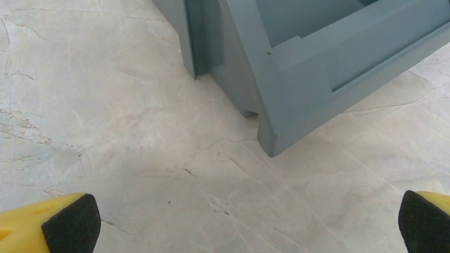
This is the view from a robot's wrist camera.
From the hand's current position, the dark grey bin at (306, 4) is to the right.
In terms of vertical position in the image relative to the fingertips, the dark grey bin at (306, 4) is further up.
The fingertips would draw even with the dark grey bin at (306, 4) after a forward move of 0.169 m.
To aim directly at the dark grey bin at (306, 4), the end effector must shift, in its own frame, up.
